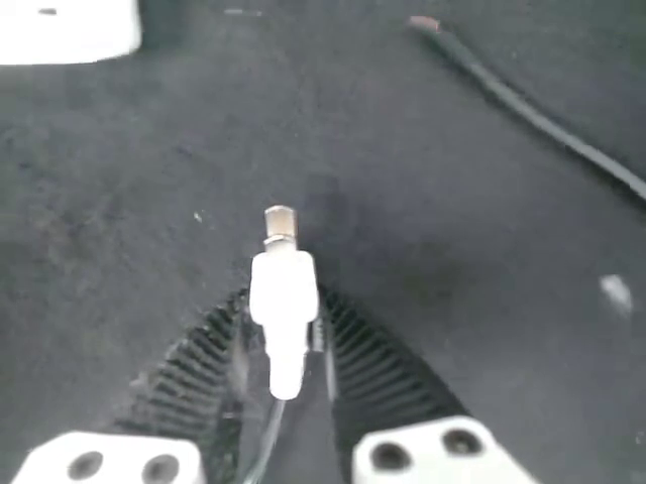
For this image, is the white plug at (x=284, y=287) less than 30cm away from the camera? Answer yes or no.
yes
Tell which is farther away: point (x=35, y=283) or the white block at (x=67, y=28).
point (x=35, y=283)
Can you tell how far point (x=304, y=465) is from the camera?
16.9cm
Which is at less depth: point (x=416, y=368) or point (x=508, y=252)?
point (x=416, y=368)
